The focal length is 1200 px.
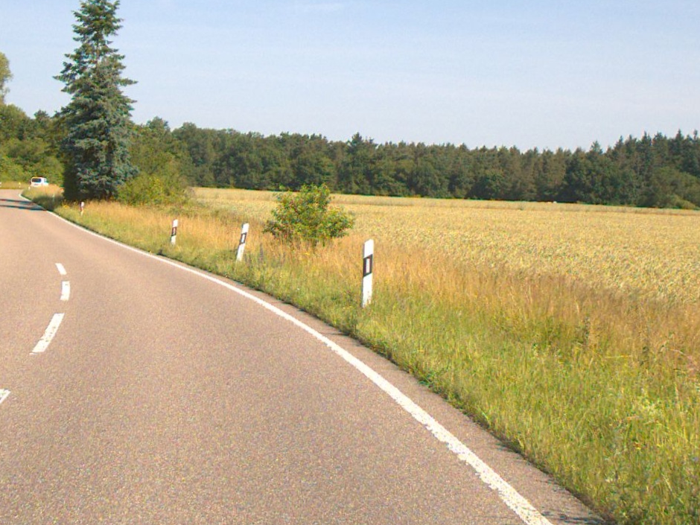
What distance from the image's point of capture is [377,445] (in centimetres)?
751

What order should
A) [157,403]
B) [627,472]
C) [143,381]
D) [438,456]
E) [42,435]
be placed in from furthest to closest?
[143,381] > [157,403] > [42,435] > [438,456] > [627,472]

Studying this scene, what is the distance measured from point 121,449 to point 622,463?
10.2 ft

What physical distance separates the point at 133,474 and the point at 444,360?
433cm

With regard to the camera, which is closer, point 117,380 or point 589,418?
point 589,418

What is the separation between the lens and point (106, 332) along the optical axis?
531 inches

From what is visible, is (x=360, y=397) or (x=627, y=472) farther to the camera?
(x=360, y=397)

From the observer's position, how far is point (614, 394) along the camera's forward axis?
8.66 m

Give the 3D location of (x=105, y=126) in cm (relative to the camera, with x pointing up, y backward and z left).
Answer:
(833, -7643, 1576)

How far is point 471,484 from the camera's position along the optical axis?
21.6 feet

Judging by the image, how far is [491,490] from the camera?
652cm

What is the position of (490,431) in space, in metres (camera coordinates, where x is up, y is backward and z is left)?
(-1.05, -8.04, -0.92)

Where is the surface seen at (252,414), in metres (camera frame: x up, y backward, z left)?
(-1.03, -8.64, 0.70)

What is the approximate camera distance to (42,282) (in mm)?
21324

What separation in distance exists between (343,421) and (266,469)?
4.59 ft

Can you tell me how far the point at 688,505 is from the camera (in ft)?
18.0

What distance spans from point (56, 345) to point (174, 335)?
143 centimetres

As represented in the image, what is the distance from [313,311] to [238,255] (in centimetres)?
1028

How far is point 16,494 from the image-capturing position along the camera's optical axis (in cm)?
629

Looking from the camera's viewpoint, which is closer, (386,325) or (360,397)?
(360,397)

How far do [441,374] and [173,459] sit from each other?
3.34m

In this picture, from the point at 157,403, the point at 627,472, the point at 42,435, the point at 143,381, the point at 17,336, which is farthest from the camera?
the point at 17,336

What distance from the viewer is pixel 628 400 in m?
8.03
